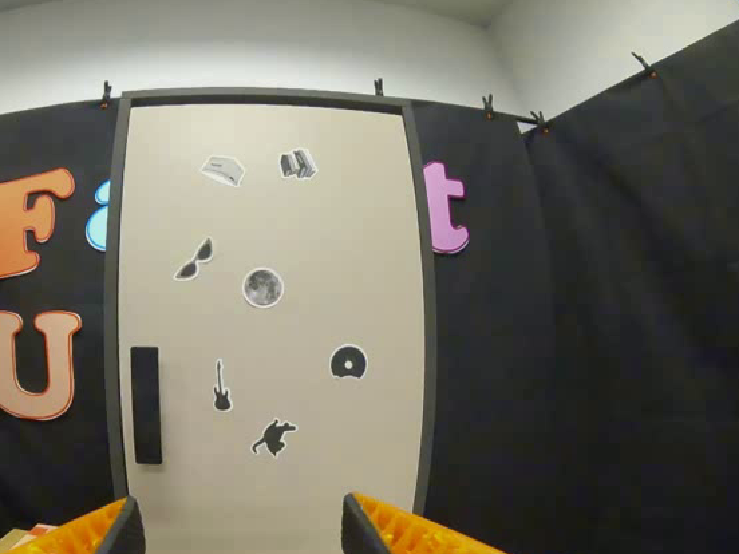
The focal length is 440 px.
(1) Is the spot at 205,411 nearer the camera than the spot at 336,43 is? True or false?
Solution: True
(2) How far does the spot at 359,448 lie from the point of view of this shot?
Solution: Roughly 17.4 inches
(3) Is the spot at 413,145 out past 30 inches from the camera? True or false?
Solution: False
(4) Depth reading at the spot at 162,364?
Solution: Roughly 15.2 inches
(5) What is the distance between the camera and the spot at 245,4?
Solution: Roughly 46.3 inches
